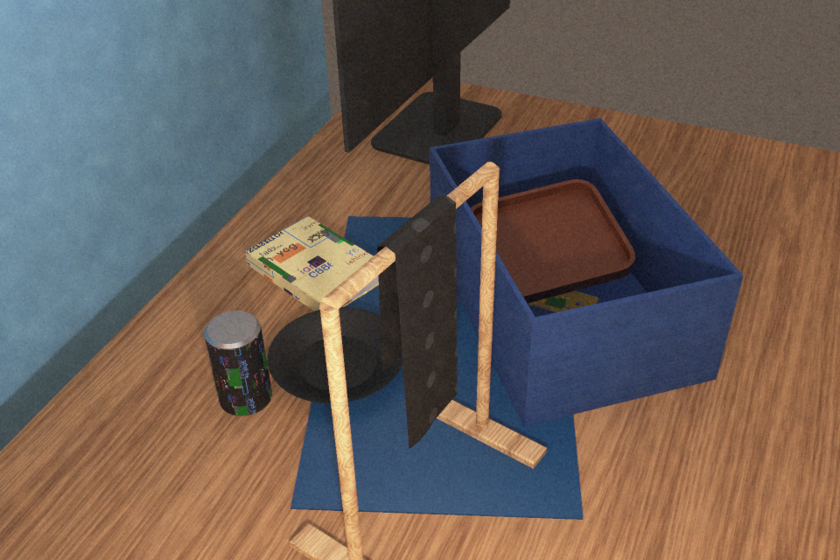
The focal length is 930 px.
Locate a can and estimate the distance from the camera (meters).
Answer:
(239, 362), 1.081 meters

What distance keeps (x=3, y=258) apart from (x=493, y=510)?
0.71m

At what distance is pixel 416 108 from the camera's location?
1707 millimetres

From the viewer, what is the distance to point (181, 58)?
4.808 ft

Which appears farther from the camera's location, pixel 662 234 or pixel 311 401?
pixel 662 234

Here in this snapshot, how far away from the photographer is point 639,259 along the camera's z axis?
4.276 feet

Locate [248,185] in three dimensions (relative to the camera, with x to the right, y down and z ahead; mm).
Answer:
(-324, -177, 1749)

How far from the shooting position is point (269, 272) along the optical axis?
4.360 feet

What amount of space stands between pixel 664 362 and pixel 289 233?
0.58 meters

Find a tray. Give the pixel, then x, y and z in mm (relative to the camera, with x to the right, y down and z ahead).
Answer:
(559, 240), at (190, -54, 1263)

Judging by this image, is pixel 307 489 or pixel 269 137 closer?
pixel 307 489

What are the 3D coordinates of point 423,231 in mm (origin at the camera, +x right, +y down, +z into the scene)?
(3, -41, 791)

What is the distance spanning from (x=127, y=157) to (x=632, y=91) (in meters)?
2.54

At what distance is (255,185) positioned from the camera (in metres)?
1.78

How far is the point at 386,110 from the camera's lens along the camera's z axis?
1.46 m

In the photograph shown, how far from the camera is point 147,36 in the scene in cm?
137.7

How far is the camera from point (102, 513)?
1.03 metres

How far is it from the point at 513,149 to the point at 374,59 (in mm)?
249

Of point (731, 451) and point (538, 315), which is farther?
point (538, 315)
